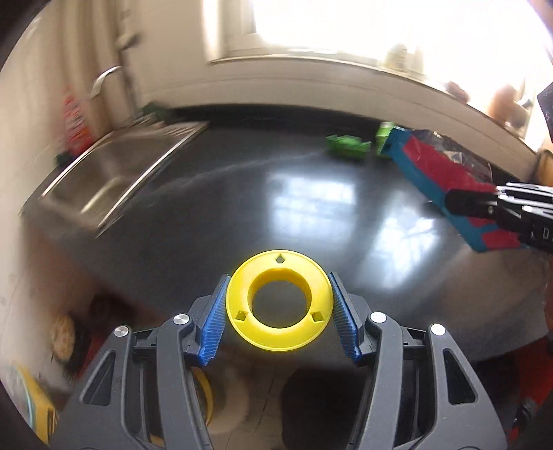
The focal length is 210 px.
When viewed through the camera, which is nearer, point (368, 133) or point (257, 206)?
point (257, 206)

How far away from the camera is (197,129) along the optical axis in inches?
18.46

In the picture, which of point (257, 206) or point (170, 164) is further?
point (170, 164)

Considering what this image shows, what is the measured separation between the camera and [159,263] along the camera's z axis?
0.222m

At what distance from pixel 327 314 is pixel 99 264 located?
0.298 m

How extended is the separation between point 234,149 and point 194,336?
393 millimetres

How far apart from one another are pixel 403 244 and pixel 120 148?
2.602 feet

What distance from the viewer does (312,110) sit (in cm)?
48.1

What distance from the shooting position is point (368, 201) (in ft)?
0.976

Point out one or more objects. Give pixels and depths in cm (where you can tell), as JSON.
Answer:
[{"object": "desk", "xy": [310, 193], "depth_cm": 30.7}, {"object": "yellow ring", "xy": [280, 299]}]

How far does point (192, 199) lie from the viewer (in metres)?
0.298

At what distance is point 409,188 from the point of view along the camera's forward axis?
0.324 meters

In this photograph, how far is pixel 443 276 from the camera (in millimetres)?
206

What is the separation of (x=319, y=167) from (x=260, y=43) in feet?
1.381

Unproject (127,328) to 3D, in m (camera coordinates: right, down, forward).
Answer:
(-0.059, 0.040, 0.061)

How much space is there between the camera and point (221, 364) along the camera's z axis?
6.08 inches

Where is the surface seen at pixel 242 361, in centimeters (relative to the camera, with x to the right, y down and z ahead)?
(-3.1, 11.9, 15.7)

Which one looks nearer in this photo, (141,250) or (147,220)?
(141,250)
